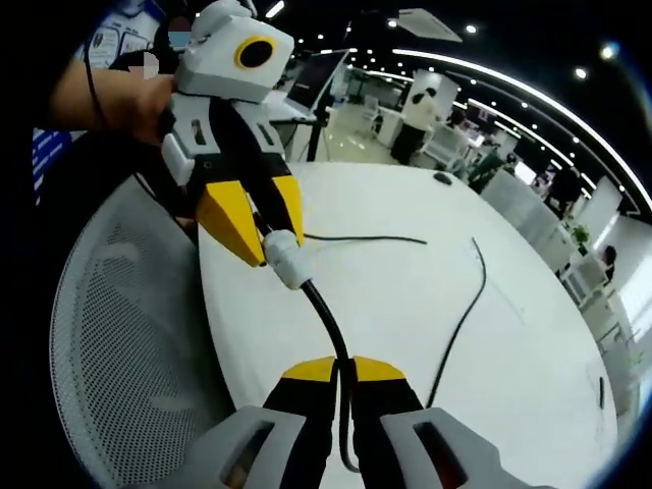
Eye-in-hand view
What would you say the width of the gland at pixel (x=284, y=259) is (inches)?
0.7 in.
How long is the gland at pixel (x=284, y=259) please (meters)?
0.031 m.
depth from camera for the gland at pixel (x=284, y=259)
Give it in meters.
0.106 m.
